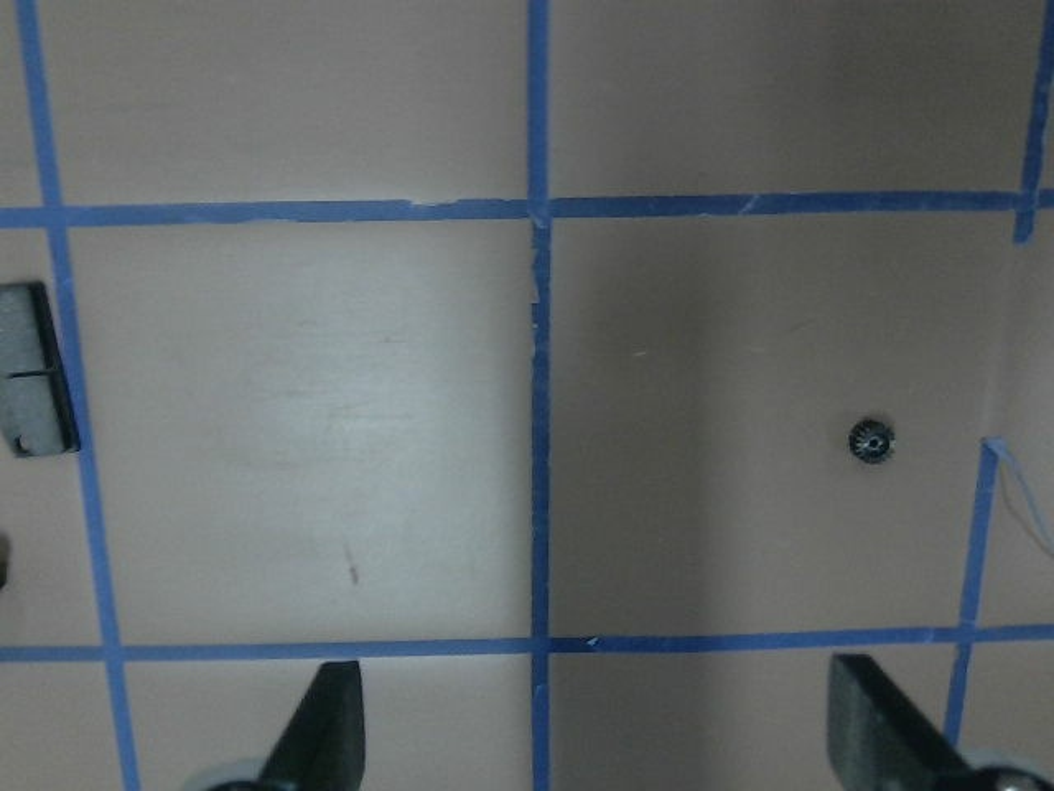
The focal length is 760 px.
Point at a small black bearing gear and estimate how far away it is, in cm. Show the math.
Pixel: (873, 440)
Endpoints: (856, 456), (888, 425)
Size in pixels = √((888 - 856)² + (456 - 425)²) = 45 px
True size ≈ 2.2 cm
Distance from the camera = focal length · true size / size in pixels = 760 · 2.2 / 45 = 37.2 cm
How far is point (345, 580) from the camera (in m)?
0.399
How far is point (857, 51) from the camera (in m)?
0.343
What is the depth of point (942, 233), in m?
0.363
